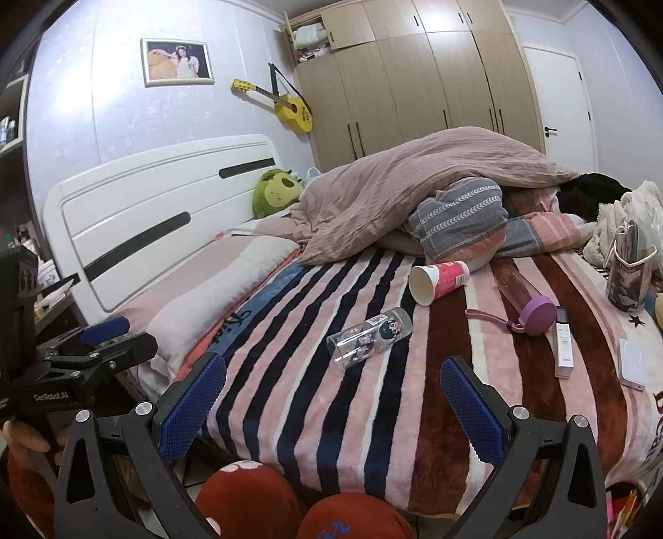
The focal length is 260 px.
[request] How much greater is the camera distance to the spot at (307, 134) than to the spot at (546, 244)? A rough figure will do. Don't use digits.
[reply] One hundred sixty-four centimetres.
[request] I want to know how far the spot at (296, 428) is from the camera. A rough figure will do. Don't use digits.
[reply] Thirty-three centimetres.
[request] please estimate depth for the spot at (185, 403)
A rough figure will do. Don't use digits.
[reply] Eight centimetres.
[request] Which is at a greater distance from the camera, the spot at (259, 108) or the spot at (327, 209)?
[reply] The spot at (259, 108).
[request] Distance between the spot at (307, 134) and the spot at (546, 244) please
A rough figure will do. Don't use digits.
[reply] Two hundred twenty-six centimetres.
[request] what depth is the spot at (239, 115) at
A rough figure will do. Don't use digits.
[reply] One hundred thirty-six centimetres.
